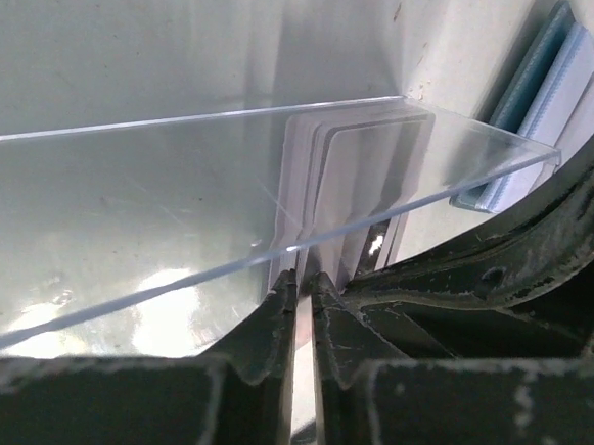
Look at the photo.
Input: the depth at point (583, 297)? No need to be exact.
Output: 3 inches
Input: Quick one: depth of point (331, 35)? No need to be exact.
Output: 5 inches
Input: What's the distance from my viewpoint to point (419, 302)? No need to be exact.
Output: 5 inches
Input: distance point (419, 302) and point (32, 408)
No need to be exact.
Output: 4 inches
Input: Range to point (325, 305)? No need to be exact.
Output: 4 inches
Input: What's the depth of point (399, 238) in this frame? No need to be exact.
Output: 8 inches
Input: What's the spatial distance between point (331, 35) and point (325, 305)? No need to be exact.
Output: 3 inches
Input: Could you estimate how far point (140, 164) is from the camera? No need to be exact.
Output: 5 inches
